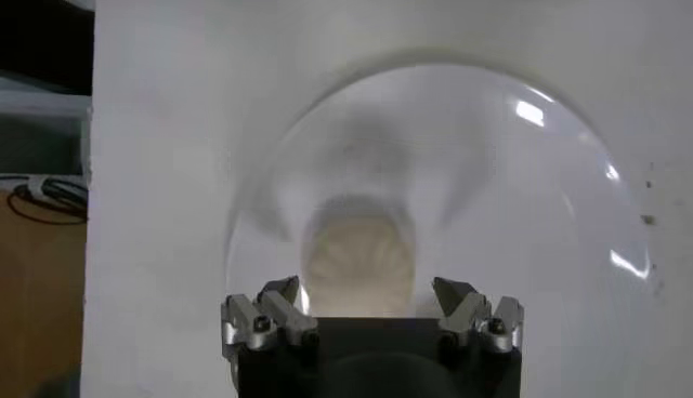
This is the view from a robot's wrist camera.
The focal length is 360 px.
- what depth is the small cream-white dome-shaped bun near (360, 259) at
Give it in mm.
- 268 mm
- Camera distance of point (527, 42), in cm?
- 28.7 cm
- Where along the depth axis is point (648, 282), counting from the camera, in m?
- 0.294 m
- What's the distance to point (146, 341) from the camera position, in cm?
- 26.3 cm
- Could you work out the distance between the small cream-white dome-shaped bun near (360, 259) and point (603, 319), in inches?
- 8.3 in
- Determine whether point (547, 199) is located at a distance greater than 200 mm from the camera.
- yes
